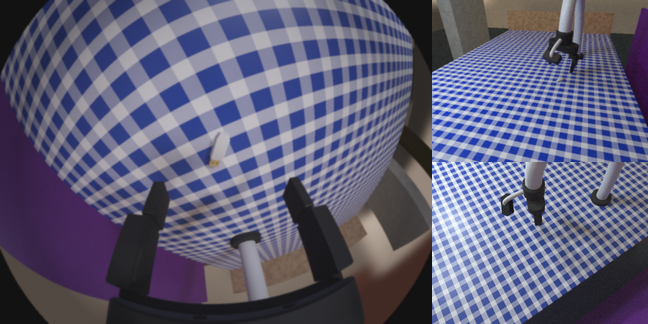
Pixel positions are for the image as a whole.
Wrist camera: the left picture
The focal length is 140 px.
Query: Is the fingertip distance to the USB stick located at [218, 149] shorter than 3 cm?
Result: no
